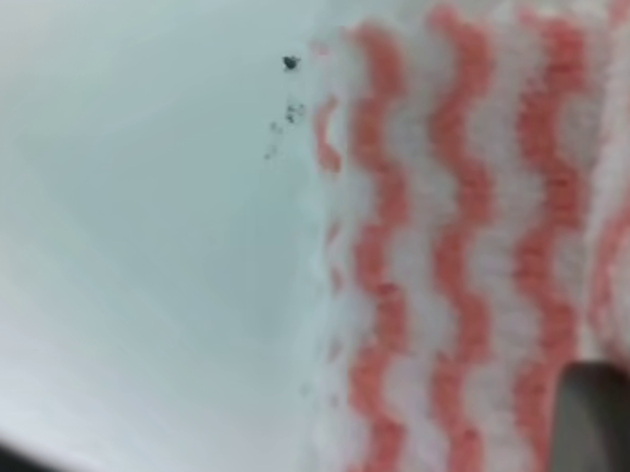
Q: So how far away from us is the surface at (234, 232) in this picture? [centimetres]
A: Estimated at 21.0 cm.
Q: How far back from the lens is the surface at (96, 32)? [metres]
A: Looks like 0.220 m.
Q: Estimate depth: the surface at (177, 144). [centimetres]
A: Its depth is about 21.4 cm.
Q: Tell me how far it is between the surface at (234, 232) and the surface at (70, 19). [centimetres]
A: Roughly 5.6 cm.
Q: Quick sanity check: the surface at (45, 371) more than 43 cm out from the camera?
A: No
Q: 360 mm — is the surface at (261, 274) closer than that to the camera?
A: Yes
